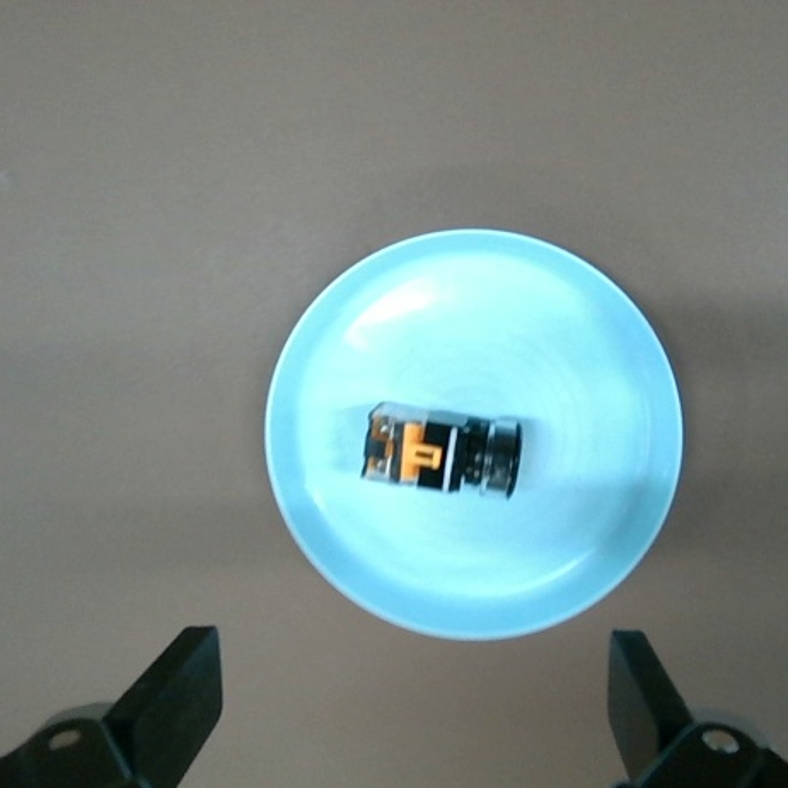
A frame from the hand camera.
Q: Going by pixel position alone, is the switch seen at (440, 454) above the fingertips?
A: yes
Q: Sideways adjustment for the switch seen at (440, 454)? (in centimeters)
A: right by 0.4 centimetres
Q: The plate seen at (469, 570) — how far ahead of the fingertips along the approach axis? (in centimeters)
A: 15.3 centimetres
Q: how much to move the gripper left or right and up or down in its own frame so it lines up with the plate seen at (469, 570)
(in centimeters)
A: right by 1.7 centimetres and down by 2.5 centimetres
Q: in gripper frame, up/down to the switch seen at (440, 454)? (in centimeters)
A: up by 3.6 centimetres
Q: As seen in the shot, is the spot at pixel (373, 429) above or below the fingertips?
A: above
